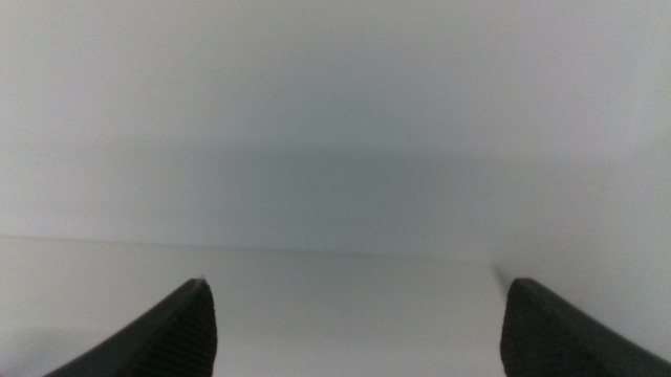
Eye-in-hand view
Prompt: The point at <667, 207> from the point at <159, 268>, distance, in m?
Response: 0.680

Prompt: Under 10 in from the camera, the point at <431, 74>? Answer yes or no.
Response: No.

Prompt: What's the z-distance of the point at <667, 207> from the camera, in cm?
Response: 57.3

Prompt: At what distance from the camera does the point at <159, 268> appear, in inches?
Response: 27.8

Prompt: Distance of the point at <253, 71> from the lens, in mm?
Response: 622

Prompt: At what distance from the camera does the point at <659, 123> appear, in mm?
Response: 587

